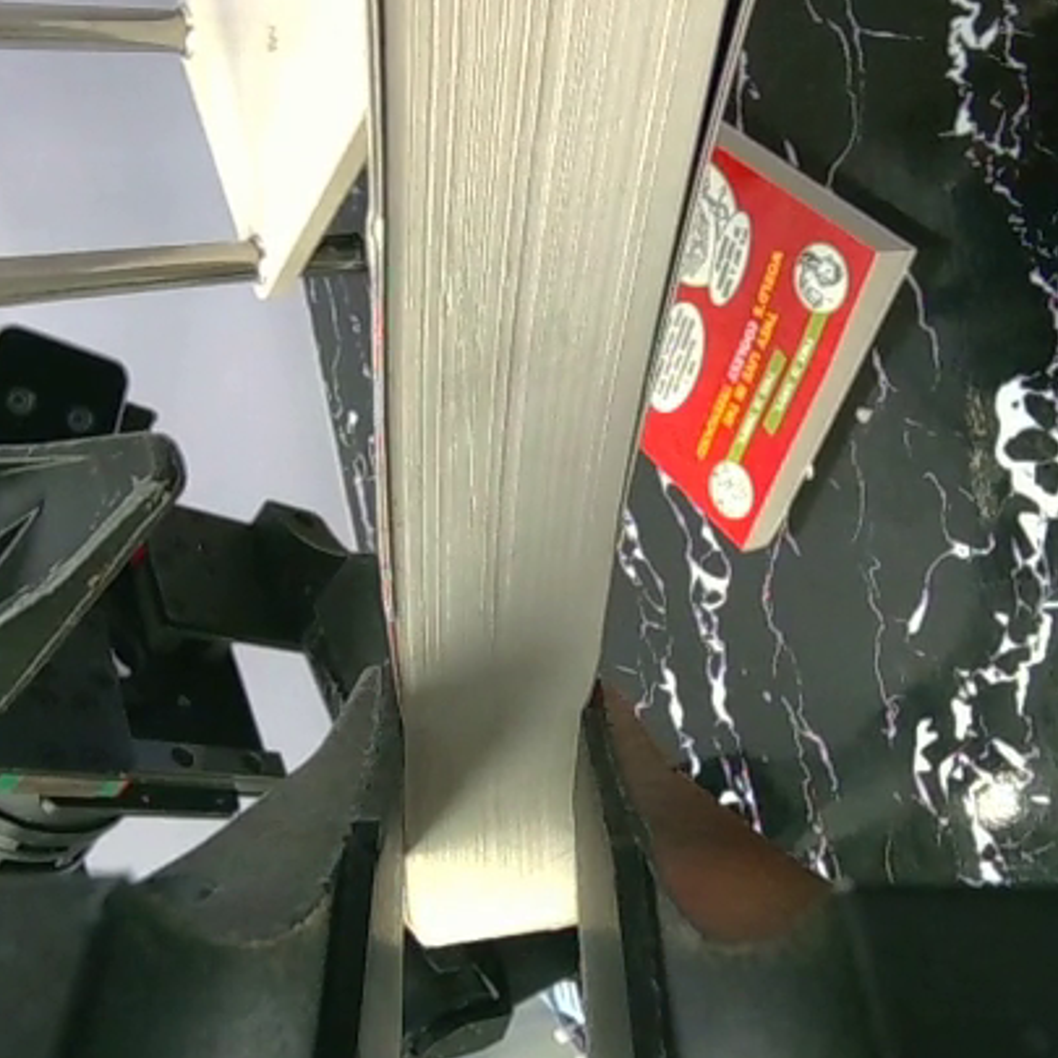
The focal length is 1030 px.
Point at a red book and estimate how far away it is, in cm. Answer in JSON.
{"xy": [792, 272], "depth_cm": 34.6}
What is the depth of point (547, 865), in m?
0.14
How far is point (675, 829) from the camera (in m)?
0.09
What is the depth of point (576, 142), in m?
0.08
